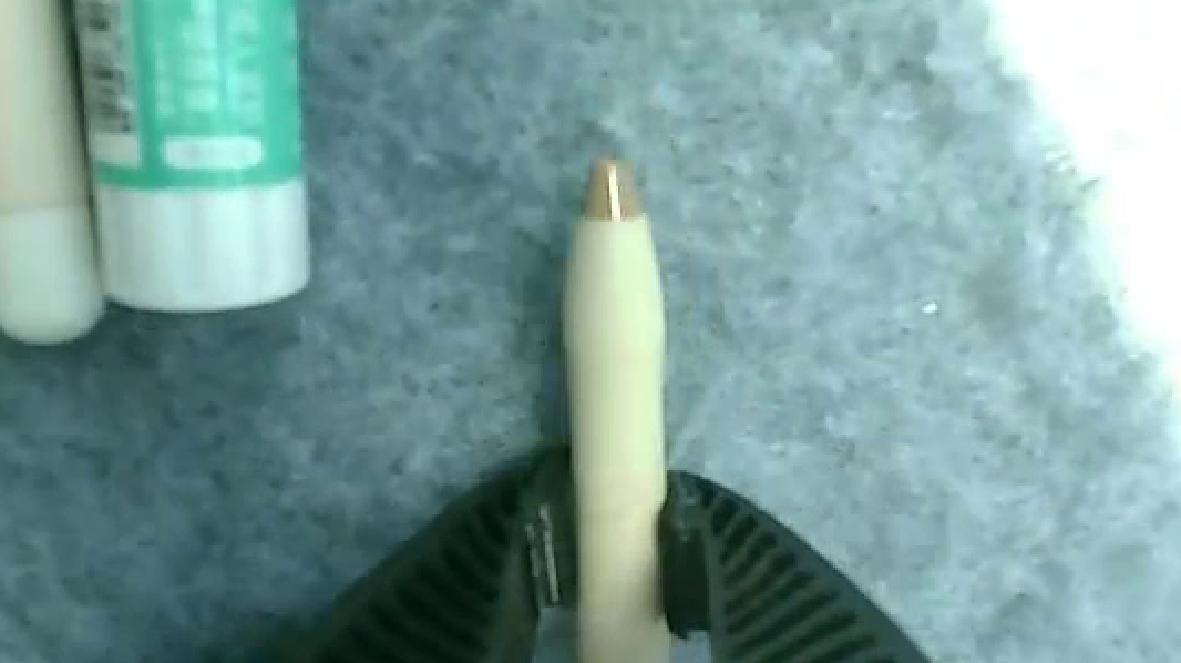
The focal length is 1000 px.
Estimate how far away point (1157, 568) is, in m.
0.131
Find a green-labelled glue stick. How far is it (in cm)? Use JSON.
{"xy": [189, 7], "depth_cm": 8.9}
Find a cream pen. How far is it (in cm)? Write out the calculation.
Position in the image: (612, 362)
Endpoints: (574, 493), (665, 491)
Span in pixels = √((665 − 574)² + (493 − 491)²) = 91 px
Actual span ≈ 1.0 cm
Depth = focal length × actual span ÷ span in pixels = 1000 × 1.0 ÷ 91 = 11.0 cm
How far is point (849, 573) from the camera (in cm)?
12.9
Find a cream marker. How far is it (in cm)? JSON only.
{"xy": [9, 52], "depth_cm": 9.8}
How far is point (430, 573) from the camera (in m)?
0.100
